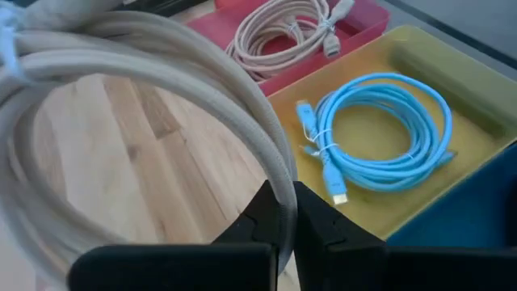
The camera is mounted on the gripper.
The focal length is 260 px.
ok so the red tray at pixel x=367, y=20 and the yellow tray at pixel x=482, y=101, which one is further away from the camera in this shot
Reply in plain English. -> Looks like the red tray.
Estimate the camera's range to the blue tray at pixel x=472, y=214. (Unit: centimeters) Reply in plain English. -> It's roughly 27.2 centimetres from the lens.
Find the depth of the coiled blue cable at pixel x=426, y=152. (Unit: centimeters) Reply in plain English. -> 27.9 centimetres or so.
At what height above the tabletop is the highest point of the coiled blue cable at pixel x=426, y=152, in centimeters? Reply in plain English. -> It reaches 5.5 centimetres.
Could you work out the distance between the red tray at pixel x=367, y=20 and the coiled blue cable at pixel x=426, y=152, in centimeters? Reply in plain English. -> Roughly 24.0 centimetres in a straight line.
